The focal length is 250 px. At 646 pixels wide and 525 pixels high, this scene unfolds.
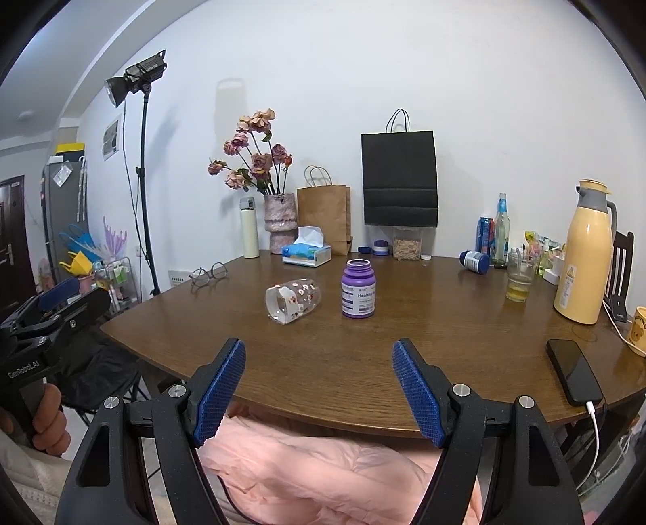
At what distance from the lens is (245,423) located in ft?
1.08

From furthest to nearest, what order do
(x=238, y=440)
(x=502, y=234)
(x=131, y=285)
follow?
(x=131, y=285) → (x=502, y=234) → (x=238, y=440)

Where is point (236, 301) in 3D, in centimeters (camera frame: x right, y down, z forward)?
(-18.8, 6.0, 54.2)

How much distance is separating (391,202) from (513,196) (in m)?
0.52

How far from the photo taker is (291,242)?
0.98 meters

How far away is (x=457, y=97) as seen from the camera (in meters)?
0.65

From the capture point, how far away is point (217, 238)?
119.4 cm

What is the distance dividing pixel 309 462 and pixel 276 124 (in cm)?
112.4

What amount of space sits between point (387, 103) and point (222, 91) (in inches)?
32.67

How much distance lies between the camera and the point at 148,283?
1.54m

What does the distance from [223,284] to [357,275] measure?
1.329 ft

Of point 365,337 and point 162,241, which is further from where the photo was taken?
point 162,241

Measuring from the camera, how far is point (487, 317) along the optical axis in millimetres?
406

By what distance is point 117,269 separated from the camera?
4.544ft

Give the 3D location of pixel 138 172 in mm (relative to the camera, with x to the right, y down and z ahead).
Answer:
(-799, -452, 812)

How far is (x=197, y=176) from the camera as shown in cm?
113.2

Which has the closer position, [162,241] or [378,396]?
[378,396]

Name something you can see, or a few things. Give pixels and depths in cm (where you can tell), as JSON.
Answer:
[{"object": "drinking glass", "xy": [519, 279]}, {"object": "yellow thermos", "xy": [584, 255]}, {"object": "phone", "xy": [573, 372]}, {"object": "purple bottle", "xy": [358, 295], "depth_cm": 43.2}]
